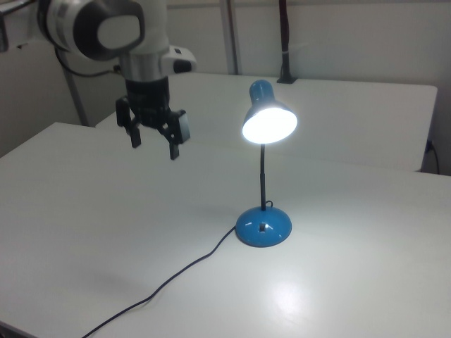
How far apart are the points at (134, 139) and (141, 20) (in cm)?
27.1
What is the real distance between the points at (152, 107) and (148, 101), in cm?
1.3
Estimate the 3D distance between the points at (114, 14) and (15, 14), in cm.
15.2
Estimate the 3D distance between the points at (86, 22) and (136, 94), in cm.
17.3
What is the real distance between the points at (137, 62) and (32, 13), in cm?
16.6
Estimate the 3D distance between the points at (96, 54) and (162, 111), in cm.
17.9
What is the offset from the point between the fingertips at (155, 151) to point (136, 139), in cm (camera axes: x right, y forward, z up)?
-3.9, 0.6, 2.4
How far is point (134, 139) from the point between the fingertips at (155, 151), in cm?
4.7
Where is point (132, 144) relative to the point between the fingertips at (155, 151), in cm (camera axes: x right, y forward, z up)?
-4.6, 0.4, 1.4
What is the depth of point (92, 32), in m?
0.590
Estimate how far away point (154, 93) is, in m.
0.737
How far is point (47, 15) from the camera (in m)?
0.621
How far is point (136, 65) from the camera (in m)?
0.696
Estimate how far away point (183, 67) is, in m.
0.731
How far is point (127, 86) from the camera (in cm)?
74.3
